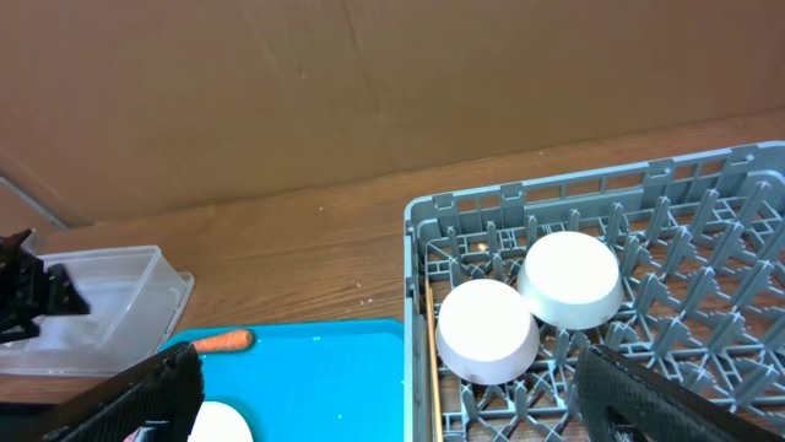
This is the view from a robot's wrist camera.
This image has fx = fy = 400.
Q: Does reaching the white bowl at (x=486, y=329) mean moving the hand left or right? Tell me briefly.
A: Hmm, right.
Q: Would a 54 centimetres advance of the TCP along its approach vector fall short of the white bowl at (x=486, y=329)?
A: no
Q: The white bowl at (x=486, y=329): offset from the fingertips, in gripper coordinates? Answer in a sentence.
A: Move the gripper 10.2 centimetres to the right, 21.1 centimetres down and 26.6 centimetres forward.
